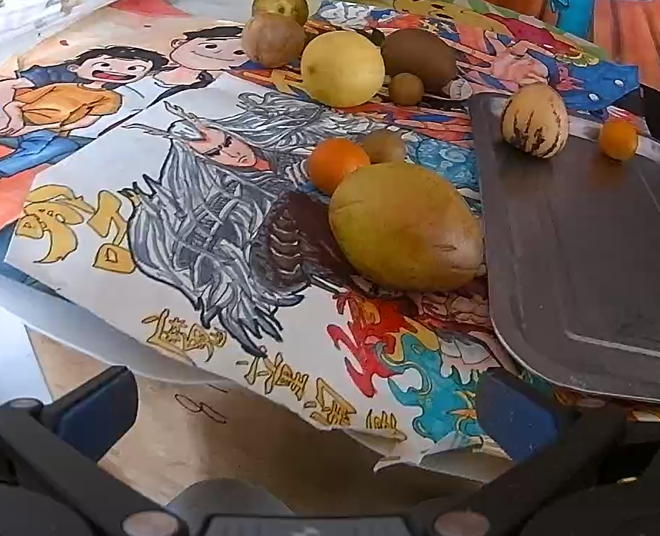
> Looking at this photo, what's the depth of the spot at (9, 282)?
Around 19.3 centimetres.
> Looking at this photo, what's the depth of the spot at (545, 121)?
Around 33.5 centimetres.
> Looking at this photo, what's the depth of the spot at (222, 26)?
Around 46.6 centimetres.
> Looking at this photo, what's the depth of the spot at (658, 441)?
Around 7.9 centimetres.
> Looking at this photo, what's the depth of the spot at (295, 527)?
Around 6.0 centimetres.
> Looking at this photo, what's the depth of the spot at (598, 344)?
Around 22.9 centimetres.
